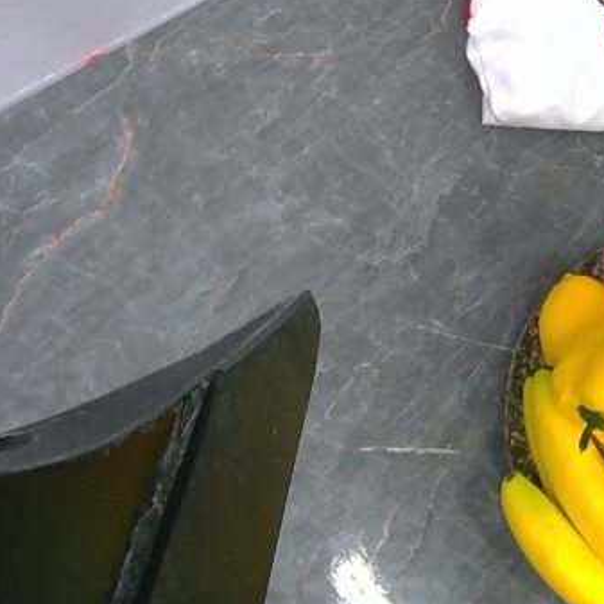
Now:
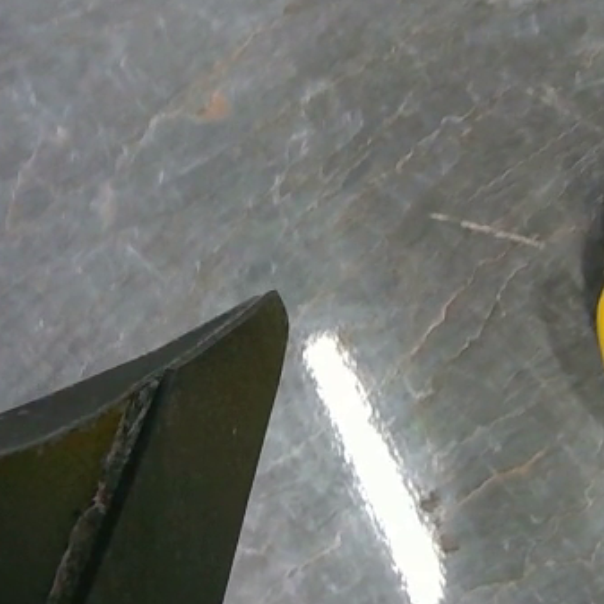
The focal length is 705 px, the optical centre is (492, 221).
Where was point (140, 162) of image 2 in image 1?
hidden
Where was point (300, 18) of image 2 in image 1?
[227, 315]
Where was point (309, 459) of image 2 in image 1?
out of view
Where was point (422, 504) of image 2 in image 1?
out of view
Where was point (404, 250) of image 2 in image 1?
[343, 484]
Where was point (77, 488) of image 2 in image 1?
on the gripper
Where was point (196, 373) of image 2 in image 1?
on the gripper
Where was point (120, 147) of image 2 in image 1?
hidden
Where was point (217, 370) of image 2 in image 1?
on the gripper
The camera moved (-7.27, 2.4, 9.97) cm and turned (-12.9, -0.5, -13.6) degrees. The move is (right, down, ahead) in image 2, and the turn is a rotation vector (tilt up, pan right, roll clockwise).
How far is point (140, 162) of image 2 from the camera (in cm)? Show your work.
In image 1: hidden, so can't triangulate
Estimated depth ≈ 38.4 cm
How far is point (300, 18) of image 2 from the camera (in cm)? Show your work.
In image 1: (227, 315)
Lens distortion: small
Without the rotation = (227, 315) rotated by (12.9, 0.5, 13.6) degrees = (237, 92)
Shift in y = 92 - 18 = 74 px
Pixels from centre = 92 - 221 = -129 px
Depth = (focal length * move down - pixels from centre * move ahead) / shift = (705 * 2.4 - (-129) * 9.97) / 74 = (1692 - (-1286.13)) / 74 = 2978.13 / 74 = 40.2 cm
